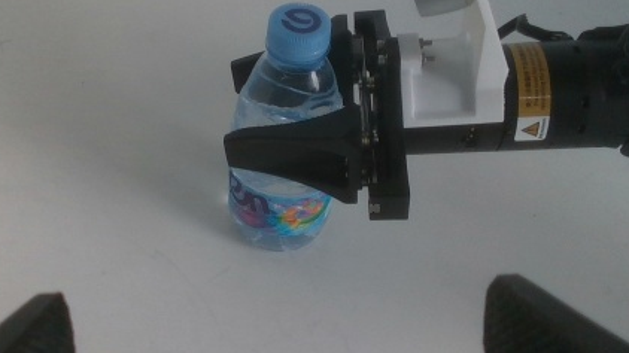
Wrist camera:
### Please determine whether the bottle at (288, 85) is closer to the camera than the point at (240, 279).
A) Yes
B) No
A)

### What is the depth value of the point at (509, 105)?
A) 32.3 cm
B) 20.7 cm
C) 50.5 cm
A)

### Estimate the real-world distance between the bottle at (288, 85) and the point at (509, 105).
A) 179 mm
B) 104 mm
B)

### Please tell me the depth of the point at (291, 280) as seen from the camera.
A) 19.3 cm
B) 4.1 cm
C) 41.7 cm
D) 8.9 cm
C)

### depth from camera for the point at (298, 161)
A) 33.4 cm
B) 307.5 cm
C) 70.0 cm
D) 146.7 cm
A)

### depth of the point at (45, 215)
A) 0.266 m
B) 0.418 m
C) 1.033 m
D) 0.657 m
B)

